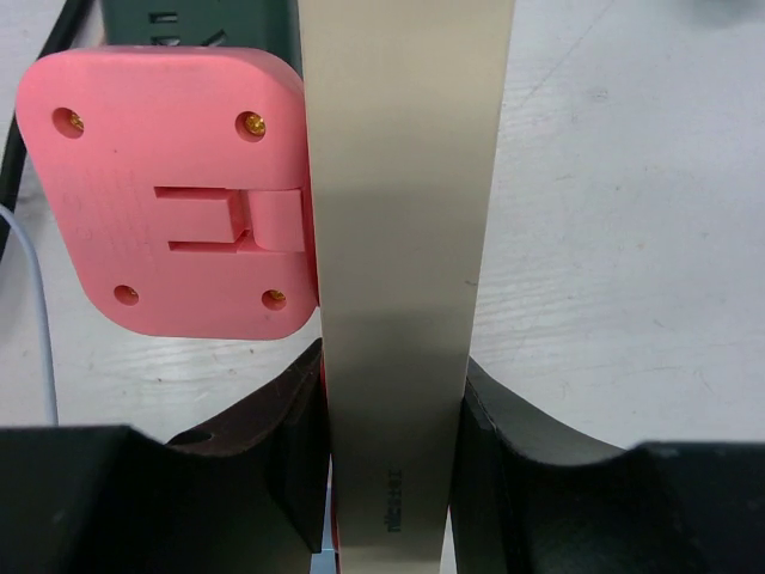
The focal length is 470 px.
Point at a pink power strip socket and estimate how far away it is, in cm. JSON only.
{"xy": [169, 152], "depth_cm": 9.0}
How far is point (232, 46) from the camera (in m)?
0.13
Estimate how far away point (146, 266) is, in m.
0.10
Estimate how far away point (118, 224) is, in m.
0.10
